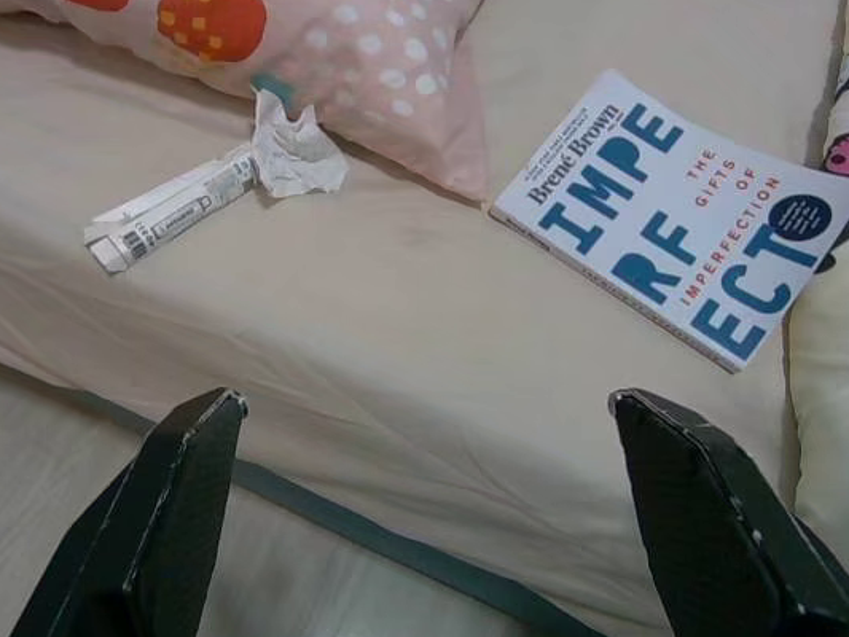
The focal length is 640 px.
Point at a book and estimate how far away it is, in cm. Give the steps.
Location: (701, 230)
Opposite edges: (562, 123), (805, 281)
Apparent size = √((805 − 562)² + (281 − 123)²) = 290 px
True size ≈ 20.1 cm
Distance = focal length × true size ÷ apparent size = 640 × 20.1 ÷ 290 = 44.4 cm
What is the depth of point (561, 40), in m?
0.59
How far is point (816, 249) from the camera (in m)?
0.43
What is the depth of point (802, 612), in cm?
6.5
